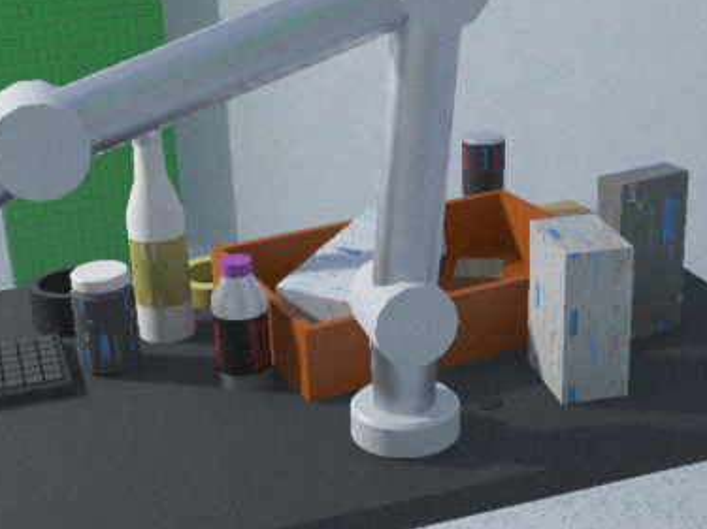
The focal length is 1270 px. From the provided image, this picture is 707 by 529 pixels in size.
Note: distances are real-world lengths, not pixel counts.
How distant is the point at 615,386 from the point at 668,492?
1.62 metres

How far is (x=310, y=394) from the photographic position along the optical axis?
3.967ft

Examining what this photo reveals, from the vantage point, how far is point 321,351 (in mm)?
1199

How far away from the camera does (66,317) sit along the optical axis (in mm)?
1367

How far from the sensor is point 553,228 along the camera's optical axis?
119.3 cm

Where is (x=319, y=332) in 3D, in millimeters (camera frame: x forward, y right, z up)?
(1192, -32, -64)

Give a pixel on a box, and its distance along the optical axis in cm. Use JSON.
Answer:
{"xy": [579, 307], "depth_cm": 115.1}

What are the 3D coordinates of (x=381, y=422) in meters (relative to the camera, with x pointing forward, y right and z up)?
(1.095, 0.025, -0.137)

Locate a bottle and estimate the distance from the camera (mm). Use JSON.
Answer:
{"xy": [240, 326], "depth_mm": 1216}

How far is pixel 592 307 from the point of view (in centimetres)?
115.4

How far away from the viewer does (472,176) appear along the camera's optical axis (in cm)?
156.3

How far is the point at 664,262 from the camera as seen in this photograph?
4.256ft

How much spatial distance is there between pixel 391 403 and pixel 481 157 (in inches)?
20.73

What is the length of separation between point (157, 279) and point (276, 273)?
0.16m

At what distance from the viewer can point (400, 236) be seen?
104.9 cm
